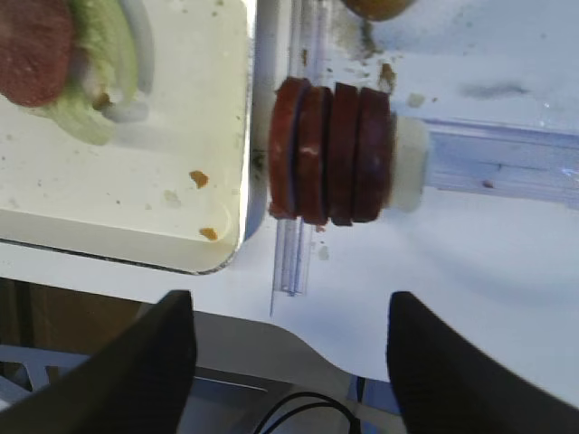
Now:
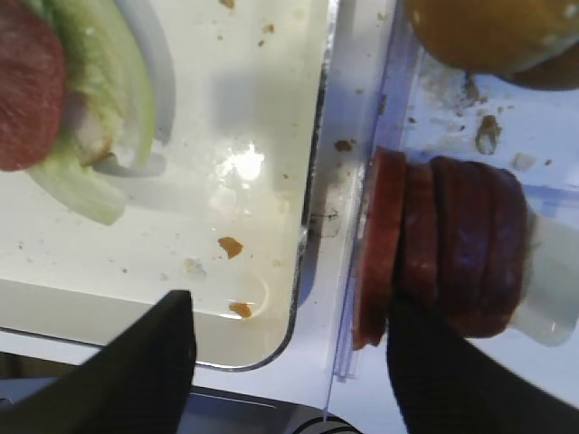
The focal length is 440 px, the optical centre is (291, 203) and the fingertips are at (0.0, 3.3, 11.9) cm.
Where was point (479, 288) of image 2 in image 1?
[352, 164]
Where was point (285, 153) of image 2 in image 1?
[236, 98]
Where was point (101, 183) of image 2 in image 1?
[98, 117]
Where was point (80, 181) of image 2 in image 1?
[82, 115]
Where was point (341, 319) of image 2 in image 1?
[285, 242]
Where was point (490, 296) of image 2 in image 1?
[362, 172]
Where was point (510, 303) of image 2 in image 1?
[381, 182]
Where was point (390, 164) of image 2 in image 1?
[291, 83]
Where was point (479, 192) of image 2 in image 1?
[353, 98]
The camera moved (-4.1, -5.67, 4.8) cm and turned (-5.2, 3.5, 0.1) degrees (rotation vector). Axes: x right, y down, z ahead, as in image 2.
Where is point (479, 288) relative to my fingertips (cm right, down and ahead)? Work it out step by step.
Same point in image 1: (352, 164)
Lens distortion: small
Without the rotation = (352, 164) rotated by (5.2, -3.5, -0.1) degrees = (325, 124)
Parallax in y = 124 − 288 = -164 px
Pixels from centre = 124 − 203 = -79 px
Depth = (focal length × move down − pixels from centre × move ahead) ÷ parallax = (440 × (-5.67) − (-79) × 4.8) ÷ (-164) = (-2494.8 − (-379.2)) ÷ (-164) = -2115.6 ÷ (-164) = 12.9 cm
Right of the camera = (x − centre x) × depth ÷ focal length = (479 − 291) × 12.9 ÷ 440 = 5.5 cm
Down from the camera = (y − centre y) × depth ÷ focal length = (288 − 203) × 12.9 ÷ 440 = 2.5 cm
From the fingertips = (right, down, depth) − fingertips = (5.5, 2.5, 12.9) − (0.0, 3.3, 11.9) = (5.5, -0.8, 1.0) cm
Between the fingers? no
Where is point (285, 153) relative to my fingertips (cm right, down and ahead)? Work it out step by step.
Same point in image 1: (236, 98)
Lens distortion: small
Without the rotation = (236, 98) rotated by (5.2, -3.5, -0.1) degrees = (206, 54)
Parallax in y = 54 − 153 = -99 px
Pixels from centre = 54 − 203 = -149 px
Depth = (focal length × move down − pixels from centre × move ahead) ÷ parallax = (440 × (-5.67) − (-149) × 4.8) ÷ (-99) = (-2494.8 − (-715.2)) ÷ (-99) = -1779.6 ÷ (-99) = 18.0 cm
Right of the camera = (x − centre x) × depth ÷ focal length = (285 − 291) × 18.0 ÷ 440 = -0.2 cm
Down from the camera = (y − centre y) × depth ÷ focal length = (153 − 203) × 18.0 ÷ 440 = -2.0 cm
From the fingertips = (right, down, depth) − fingertips = (-0.2, -2.0, 18.0) − (0.0, 3.3, 11.9) = (-0.2, -5.3, 6.1) cm
Between the fingers? no
